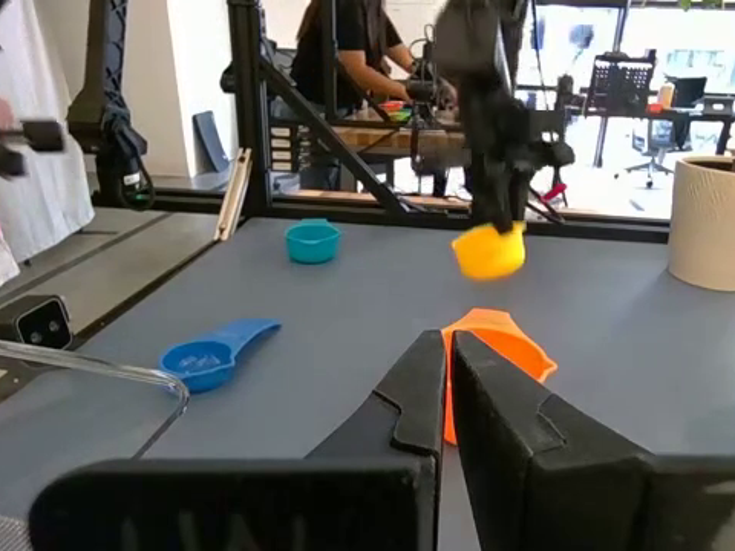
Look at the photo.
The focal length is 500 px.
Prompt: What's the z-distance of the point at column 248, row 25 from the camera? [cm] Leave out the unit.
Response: 71.5

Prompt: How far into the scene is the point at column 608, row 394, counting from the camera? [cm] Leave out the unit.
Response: 37.9

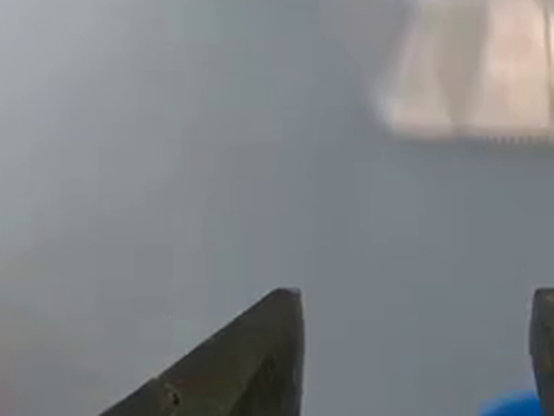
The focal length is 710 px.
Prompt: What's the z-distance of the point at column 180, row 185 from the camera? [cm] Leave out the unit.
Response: 31.6

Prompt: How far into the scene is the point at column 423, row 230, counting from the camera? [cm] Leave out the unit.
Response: 26.6

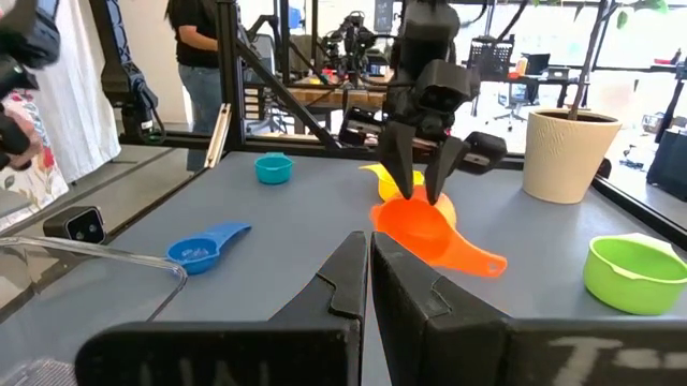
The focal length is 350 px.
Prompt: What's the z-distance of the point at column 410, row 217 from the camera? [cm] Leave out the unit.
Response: 36.0

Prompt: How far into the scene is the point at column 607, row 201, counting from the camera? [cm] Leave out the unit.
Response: 61.9

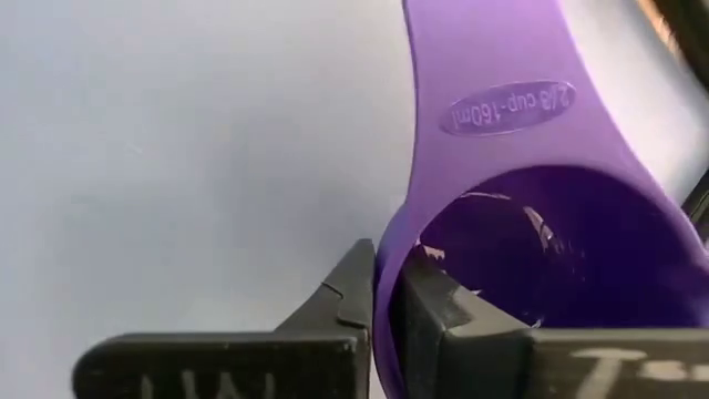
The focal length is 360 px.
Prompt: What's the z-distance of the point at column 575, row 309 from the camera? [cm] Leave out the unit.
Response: 11.0

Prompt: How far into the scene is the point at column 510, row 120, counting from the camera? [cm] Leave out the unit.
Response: 8.3

